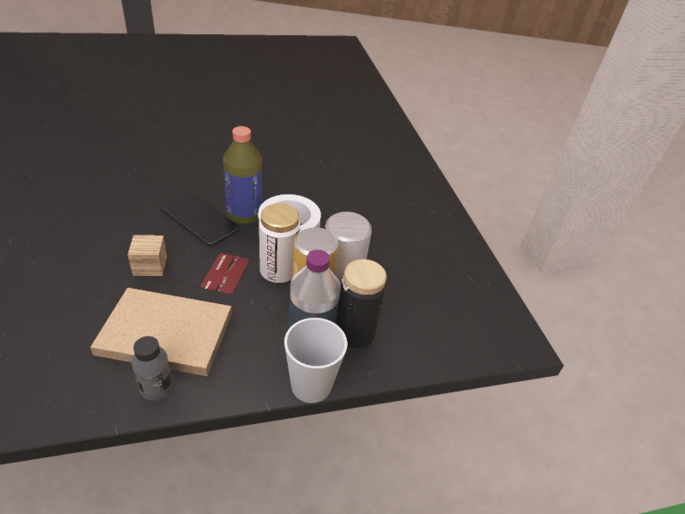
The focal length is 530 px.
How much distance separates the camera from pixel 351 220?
0.847 meters

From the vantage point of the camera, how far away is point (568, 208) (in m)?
1.790

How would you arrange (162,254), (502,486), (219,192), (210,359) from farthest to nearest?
(502,486)
(219,192)
(162,254)
(210,359)

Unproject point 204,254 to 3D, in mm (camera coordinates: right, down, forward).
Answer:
(-239, -4, 914)

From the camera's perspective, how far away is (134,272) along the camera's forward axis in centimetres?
85.8

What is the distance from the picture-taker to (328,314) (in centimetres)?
71.7

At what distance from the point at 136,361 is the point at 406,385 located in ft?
1.206

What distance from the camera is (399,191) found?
43.64 inches

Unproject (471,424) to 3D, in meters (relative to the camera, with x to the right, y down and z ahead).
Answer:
(0.363, 0.472, 1.490)

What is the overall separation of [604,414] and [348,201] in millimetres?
1075

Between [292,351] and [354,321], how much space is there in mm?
100

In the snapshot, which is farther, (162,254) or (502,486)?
(502,486)

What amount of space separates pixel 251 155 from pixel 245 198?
8.2cm

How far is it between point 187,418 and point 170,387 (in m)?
0.051

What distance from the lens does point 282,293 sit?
0.867m

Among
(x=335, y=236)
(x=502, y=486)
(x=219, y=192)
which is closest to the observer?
(x=335, y=236)

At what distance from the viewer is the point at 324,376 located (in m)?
0.670

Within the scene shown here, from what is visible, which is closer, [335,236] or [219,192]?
[335,236]

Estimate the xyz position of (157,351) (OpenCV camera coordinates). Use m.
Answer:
(-0.231, 0.118, 0.658)

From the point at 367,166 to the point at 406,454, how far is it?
2.532 ft

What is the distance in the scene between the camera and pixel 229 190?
94.0 cm

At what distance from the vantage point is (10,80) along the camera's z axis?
1287 mm

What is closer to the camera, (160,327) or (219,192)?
(160,327)
